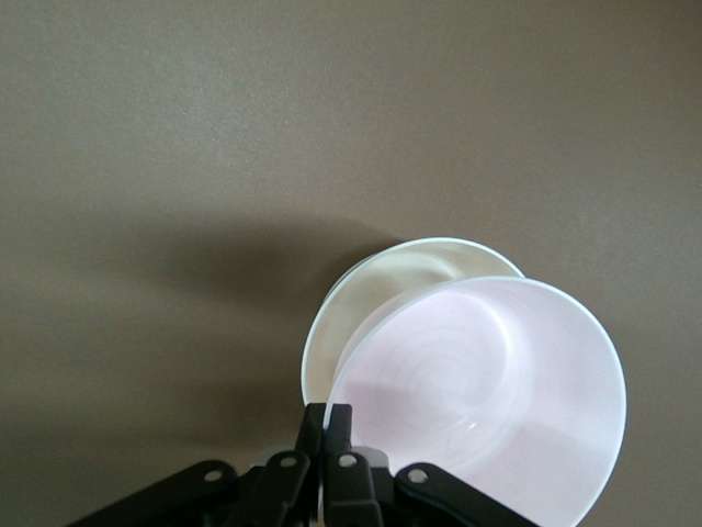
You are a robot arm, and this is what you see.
white bowl pixel ... (362, 302)
pink bowl position in the image ... (483, 396)
the spot at (670, 230) camera distance ... 258 millimetres
